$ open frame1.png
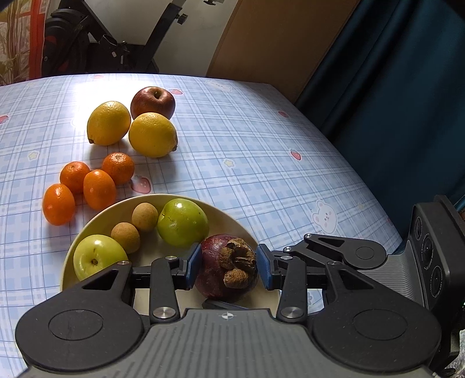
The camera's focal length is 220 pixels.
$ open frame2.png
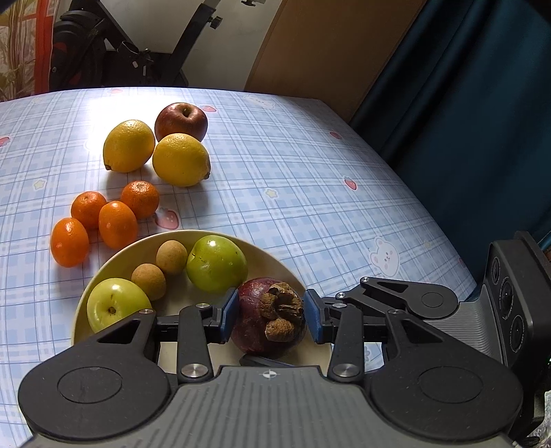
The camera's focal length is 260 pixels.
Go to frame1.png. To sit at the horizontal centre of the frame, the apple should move right.
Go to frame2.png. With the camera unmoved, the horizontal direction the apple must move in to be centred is right.
